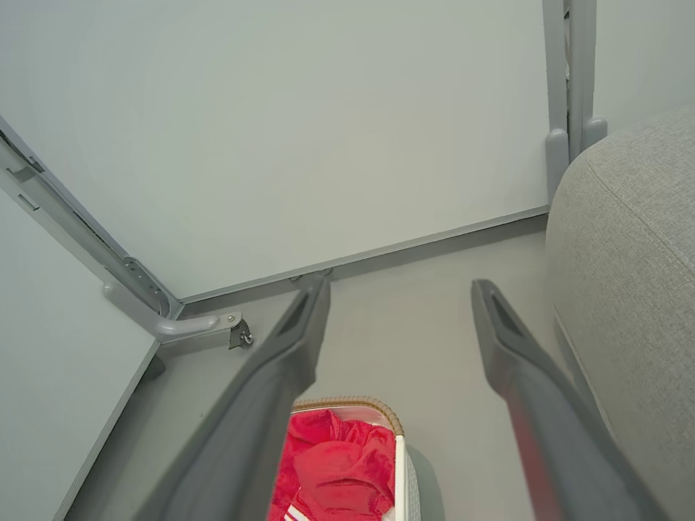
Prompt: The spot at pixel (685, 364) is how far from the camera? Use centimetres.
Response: Estimated at 20.6 centimetres.

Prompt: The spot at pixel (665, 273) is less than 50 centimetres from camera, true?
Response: yes

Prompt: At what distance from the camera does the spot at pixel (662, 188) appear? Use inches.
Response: Estimated at 10.4 inches.

